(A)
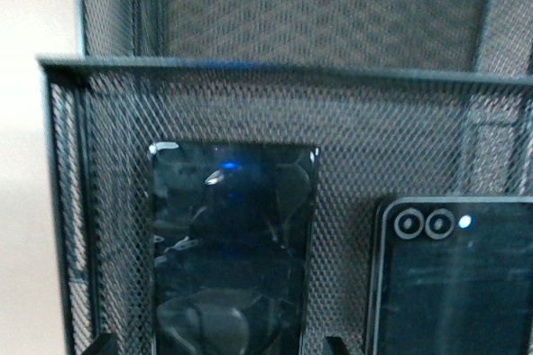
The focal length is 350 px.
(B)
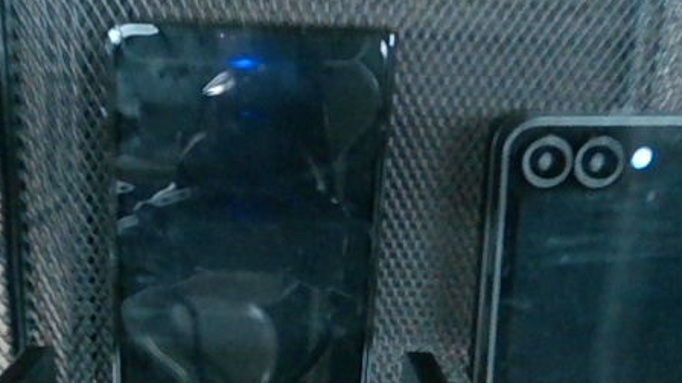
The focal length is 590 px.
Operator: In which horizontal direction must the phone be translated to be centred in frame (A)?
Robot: Left.
